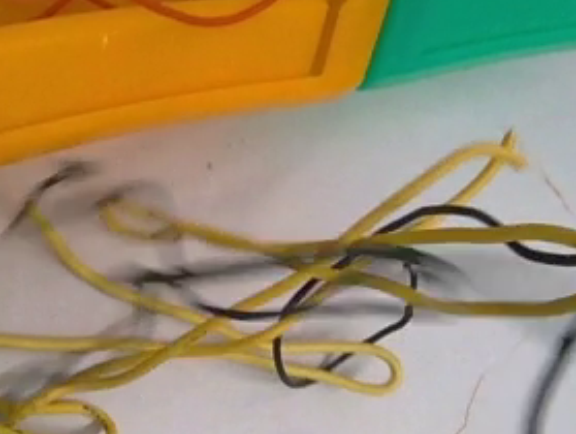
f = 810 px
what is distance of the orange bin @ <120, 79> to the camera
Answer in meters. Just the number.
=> 0.167
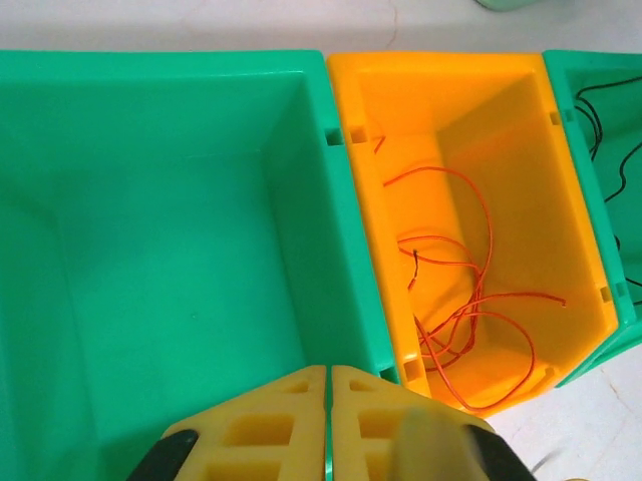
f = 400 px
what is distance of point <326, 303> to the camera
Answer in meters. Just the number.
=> 0.163
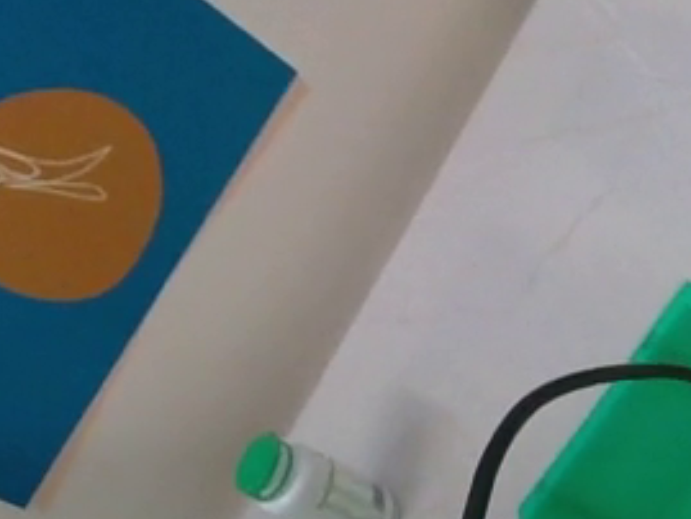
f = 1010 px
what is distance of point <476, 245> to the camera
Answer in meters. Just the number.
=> 0.764
